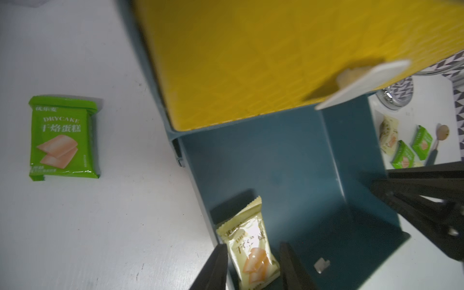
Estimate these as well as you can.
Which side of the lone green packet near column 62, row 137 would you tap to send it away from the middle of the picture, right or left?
Right
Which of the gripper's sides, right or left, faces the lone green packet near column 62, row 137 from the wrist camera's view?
Left
